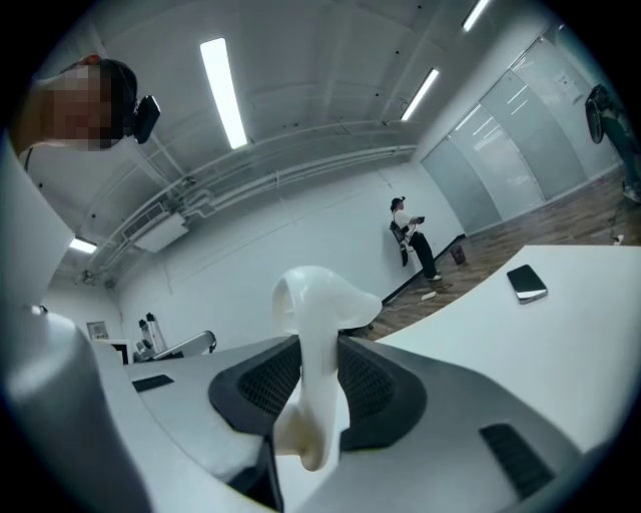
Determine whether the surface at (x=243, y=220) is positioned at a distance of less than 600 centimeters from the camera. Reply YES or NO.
YES
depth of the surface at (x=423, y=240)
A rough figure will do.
232 centimeters
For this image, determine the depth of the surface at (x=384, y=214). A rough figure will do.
299 centimeters
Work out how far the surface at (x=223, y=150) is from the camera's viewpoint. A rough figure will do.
195 centimeters
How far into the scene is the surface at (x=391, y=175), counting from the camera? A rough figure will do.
328 centimeters
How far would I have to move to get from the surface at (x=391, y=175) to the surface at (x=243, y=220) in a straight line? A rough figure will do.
351 centimeters
